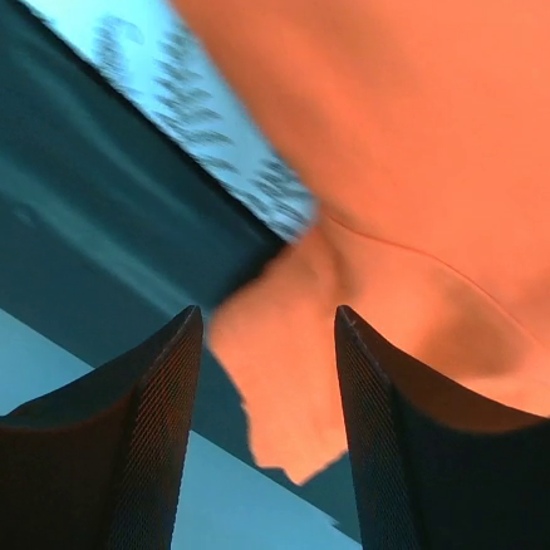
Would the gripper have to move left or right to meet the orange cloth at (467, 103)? right
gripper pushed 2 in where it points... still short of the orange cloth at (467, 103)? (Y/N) N
